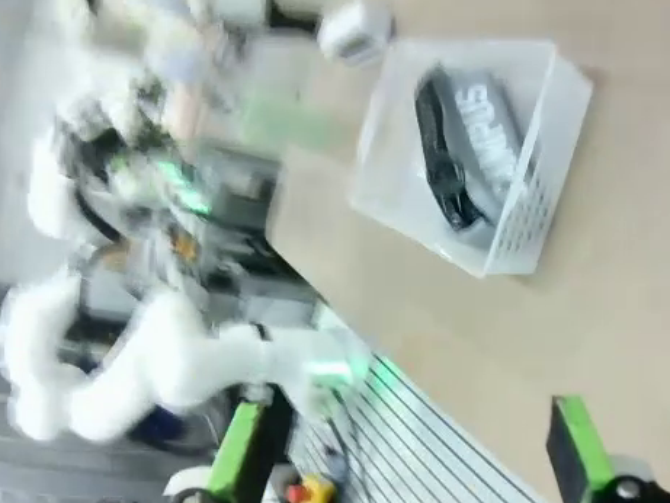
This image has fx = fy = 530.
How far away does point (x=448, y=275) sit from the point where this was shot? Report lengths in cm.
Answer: Maybe 60 cm.
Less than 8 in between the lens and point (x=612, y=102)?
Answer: no
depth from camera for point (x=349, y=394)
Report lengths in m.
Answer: Roughly 0.99 m.
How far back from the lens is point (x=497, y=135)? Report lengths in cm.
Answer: 48 cm or so.
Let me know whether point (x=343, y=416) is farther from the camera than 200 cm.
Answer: no
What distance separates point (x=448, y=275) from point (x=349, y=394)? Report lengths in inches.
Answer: Just about 19 in.
